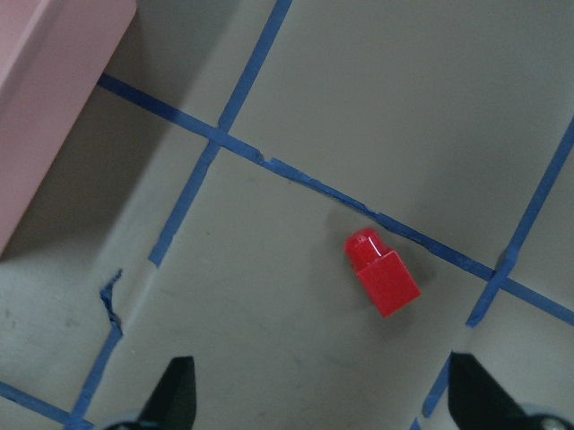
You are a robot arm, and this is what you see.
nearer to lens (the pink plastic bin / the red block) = The pink plastic bin
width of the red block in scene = 0.030 metres
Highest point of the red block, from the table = 0.032 metres
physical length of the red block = 0.059 metres
